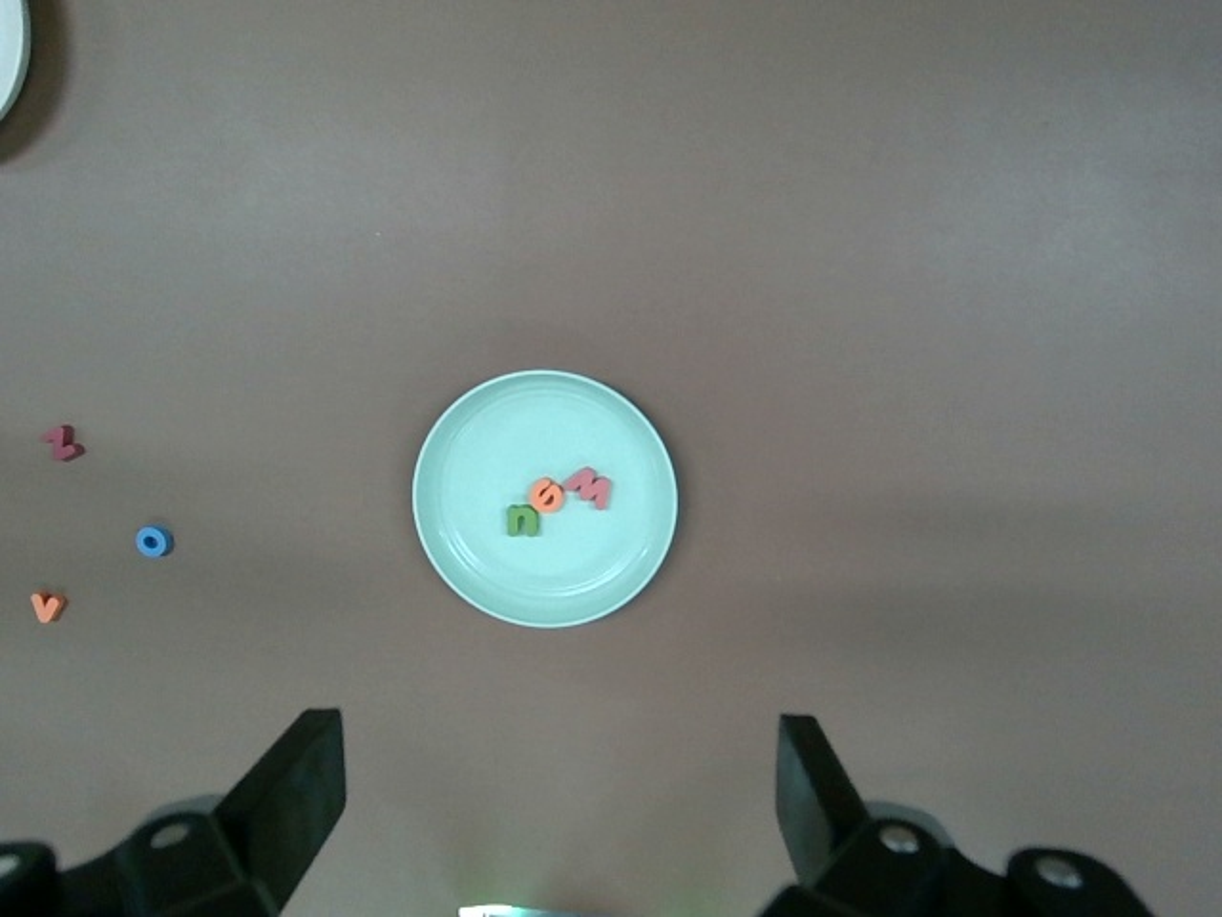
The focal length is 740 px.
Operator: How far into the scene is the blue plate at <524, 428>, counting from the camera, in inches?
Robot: 22.1 inches
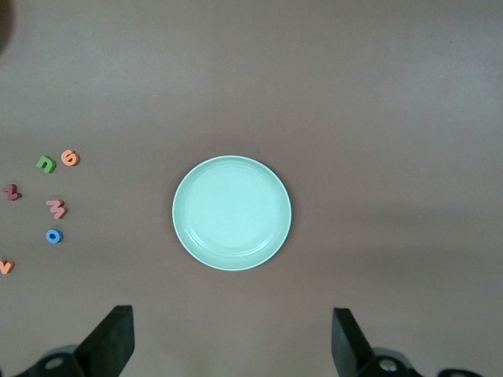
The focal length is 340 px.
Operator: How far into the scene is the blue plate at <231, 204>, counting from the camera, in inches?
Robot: 22.8 inches
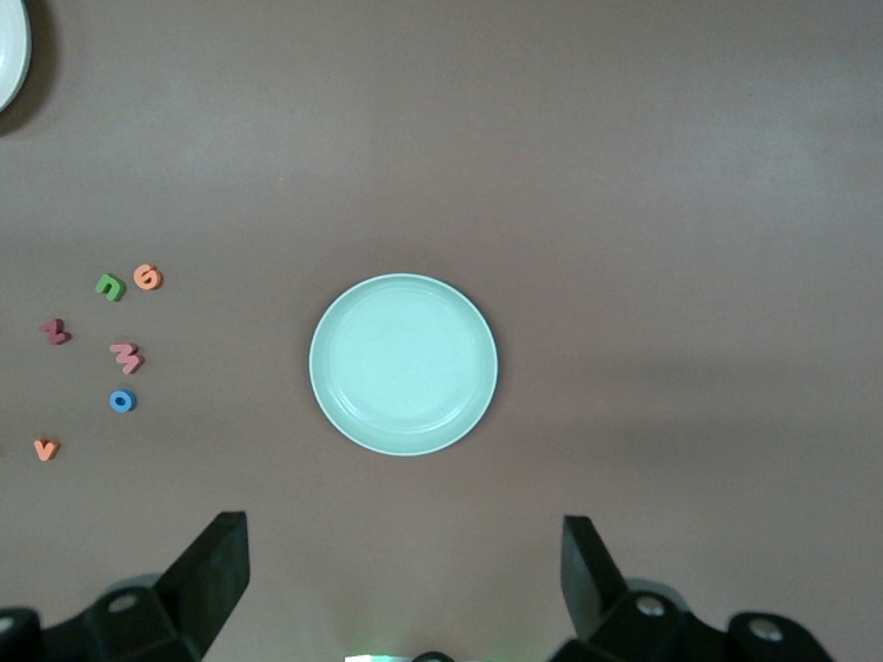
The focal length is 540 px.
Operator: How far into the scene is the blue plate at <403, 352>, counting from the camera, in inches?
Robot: 22.8 inches
